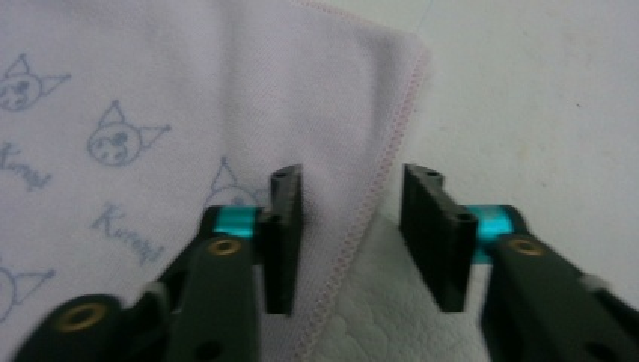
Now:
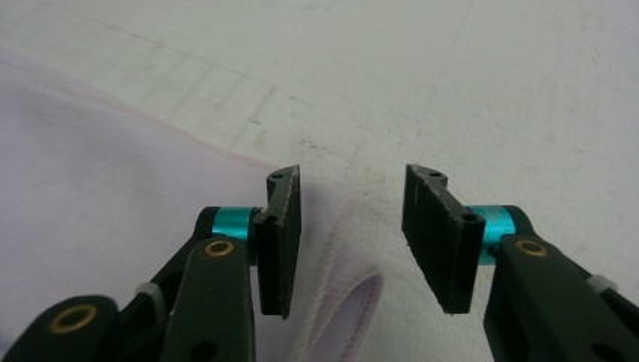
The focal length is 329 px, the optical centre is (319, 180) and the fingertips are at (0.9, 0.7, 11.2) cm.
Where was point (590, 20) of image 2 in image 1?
[577, 45]
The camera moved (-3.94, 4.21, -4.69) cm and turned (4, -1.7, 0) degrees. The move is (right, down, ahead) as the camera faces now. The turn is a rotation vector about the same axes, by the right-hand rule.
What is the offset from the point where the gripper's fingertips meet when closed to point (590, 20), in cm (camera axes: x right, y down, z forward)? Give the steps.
Same point in image 1: (577, 45)
Lens distortion: small
Without the rotation = (577, 45) rotated by (-4, 1.7, 0) degrees = (586, 68)
Shift in y = 68 − 20 = 48 px
Pixels from centre = 68 − 180 = -112 px
Depth = (focal length × move down − pixels from centre × move ahead) / shift = (329 × 4.21 − (-112) × (-4.69)) / 48 = (1385.09 − 525.28) / 48 = 859.81 / 48 = 17.9 cm
Right of the camera ≈ 14.9 cm
Down from the camera ≈ -8.9 cm
Offset = (right, down, depth) − fingertips = (14.9, -8.9, 17.9) − (0.9, 0.7, 11.2) = (14.0, -9.6, 6.7) cm
Would the fingertips close on that exact spot? no
